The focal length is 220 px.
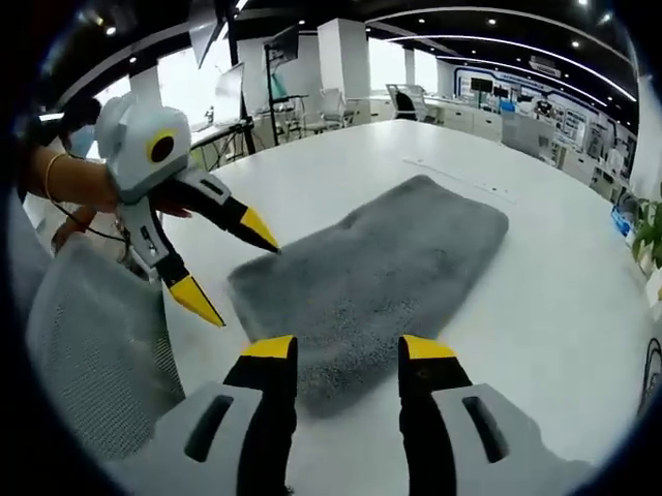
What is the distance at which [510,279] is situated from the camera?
20.2 cm

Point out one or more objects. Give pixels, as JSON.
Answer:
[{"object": "bangle", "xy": [48, 173]}]

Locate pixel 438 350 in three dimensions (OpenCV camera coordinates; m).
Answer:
(0.044, 0.050, 0.085)

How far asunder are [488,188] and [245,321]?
0.48 meters

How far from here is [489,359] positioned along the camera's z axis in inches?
5.55

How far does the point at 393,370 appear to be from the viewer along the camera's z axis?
15.0cm

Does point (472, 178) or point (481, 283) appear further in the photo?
point (472, 178)

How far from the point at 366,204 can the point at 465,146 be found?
22.64 inches

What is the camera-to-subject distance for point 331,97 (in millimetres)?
2937

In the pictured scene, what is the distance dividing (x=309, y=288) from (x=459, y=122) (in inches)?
112.11

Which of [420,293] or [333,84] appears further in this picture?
[333,84]

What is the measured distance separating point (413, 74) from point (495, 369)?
6766 mm

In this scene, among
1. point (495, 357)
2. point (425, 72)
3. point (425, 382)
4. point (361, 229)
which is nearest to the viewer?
point (425, 382)

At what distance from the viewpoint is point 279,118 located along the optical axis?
2.00 m

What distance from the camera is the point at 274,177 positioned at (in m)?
0.47

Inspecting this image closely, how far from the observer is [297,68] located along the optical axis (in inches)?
141.09

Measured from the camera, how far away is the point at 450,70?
4.72 meters

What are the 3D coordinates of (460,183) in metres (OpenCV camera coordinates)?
(0.243, -0.120, 0.393)
